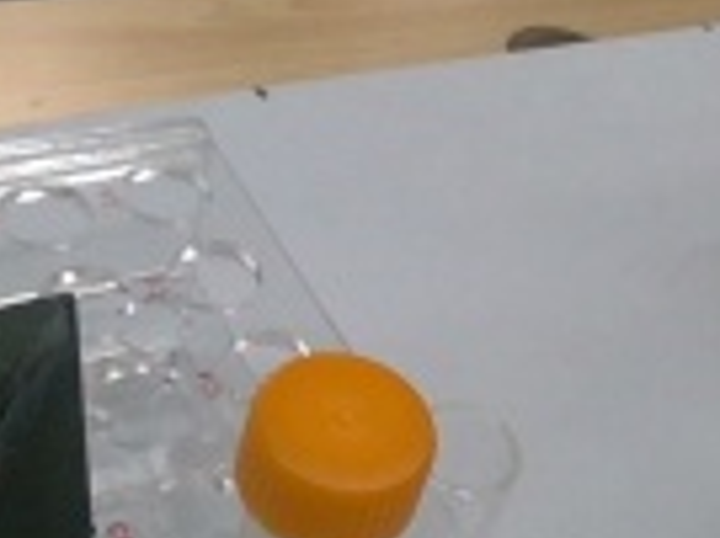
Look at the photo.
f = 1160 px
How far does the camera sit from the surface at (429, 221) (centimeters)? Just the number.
35.0

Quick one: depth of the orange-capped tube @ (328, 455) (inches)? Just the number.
4.7

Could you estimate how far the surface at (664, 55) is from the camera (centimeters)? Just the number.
45.4

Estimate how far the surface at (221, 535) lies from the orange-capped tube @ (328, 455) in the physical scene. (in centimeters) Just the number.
5.9

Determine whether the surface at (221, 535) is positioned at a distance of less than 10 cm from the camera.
no

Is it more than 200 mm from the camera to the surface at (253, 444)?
no

